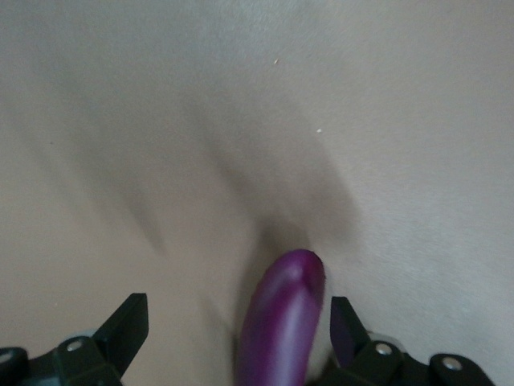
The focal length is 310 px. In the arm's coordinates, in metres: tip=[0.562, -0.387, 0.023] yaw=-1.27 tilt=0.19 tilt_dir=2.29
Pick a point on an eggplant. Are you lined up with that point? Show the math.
Eggplant: pixel (286, 303)
Spot straight below the gripper: (249, 292)
Error right in the image ≈ 0.025 m
Error up in the image ≈ 0.012 m, ignoring height (the point only appears below the landing spot because of the viewpoint)
Image right, in the arm's axes = (cos(yaw), sin(yaw)) = (cos(-1.27), sin(-1.27)) = (0.296, -0.955)
Image up, in the arm's axes = (-sin(yaw), cos(yaw)) = (0.955, 0.296)
Move = error right * image right + error up * image up = 0.025 * (0.296, -0.955) + 0.012 * (0.955, 0.296) = (0.019, -0.020) m
New position = tip + move = (0.562, -0.387) + (0.019, -0.020) = (0.581, -0.407) m
Length of the move = sqrt(0.019^2 + (-0.020)^2) = 0.028 m
Lined up (within 0.02 m)? 0.028 >= 0.02, so no
